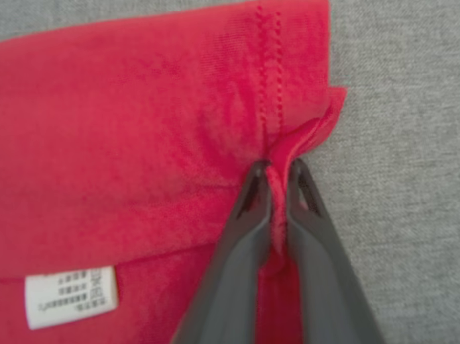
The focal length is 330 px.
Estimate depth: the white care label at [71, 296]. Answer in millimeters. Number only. 89
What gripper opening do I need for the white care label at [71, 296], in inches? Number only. 0.5
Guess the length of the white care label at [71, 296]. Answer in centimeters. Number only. 2.7
